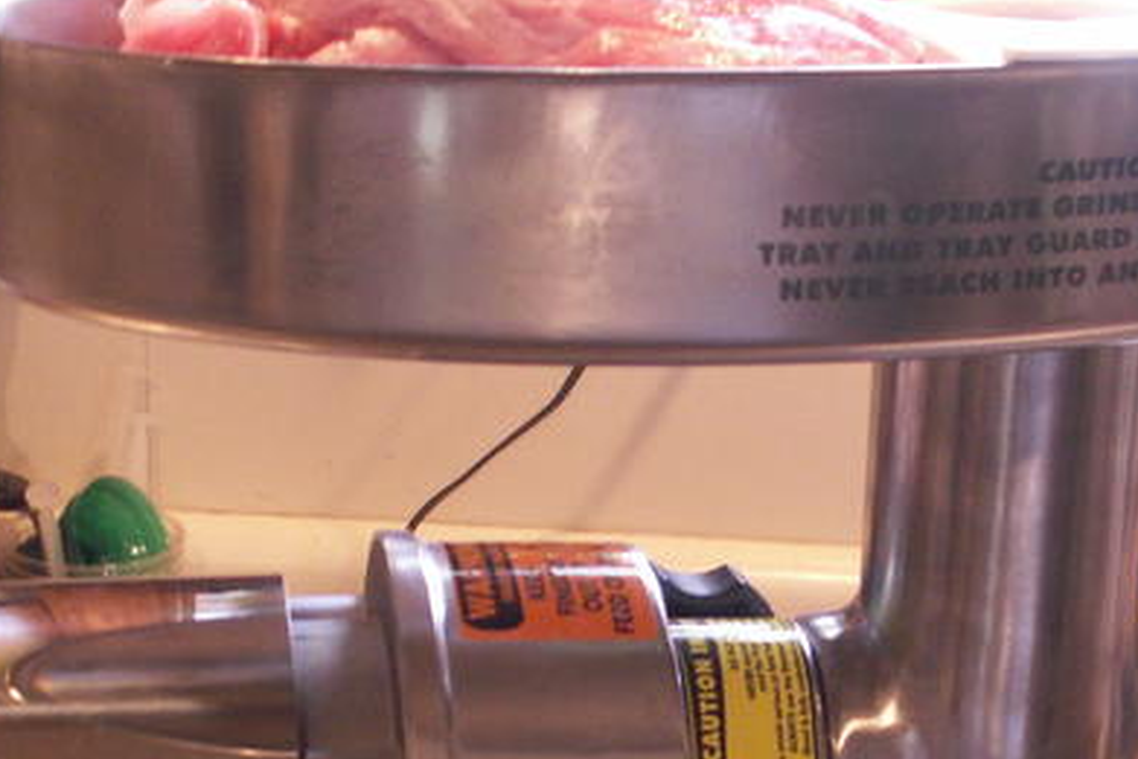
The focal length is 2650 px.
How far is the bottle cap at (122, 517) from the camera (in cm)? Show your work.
Opposite edges: (57, 530), (170, 530)
Actual size ~ 4.2 cm
Size in pixels = 170 - 57 = 113 px
Depth = focal length * actual size / size in pixels = 2650 * 4.2 / 113 = 98.5 cm
